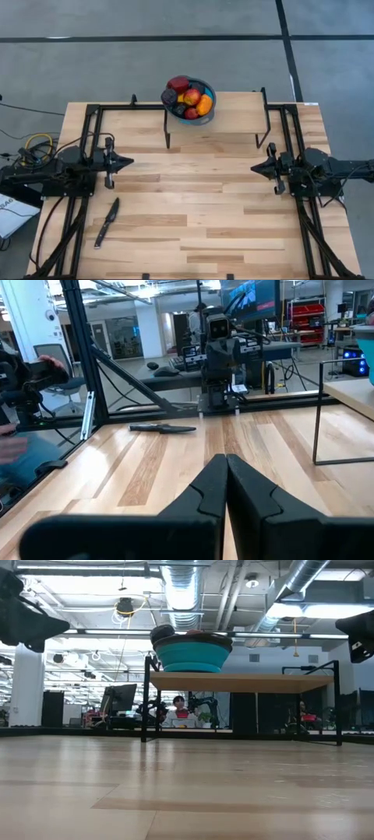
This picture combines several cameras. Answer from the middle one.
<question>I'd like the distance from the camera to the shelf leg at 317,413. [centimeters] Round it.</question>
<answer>Roughly 40 centimeters from the viewpoint.</answer>
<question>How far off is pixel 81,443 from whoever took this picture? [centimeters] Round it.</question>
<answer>Looks like 67 centimeters.</answer>
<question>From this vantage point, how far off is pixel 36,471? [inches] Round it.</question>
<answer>It's 21 inches away.</answer>
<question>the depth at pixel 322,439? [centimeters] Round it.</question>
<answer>52 centimeters.</answer>
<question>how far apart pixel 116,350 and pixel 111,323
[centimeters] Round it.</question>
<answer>That's roughly 41 centimeters.</answer>
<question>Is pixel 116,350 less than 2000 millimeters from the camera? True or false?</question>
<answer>false</answer>
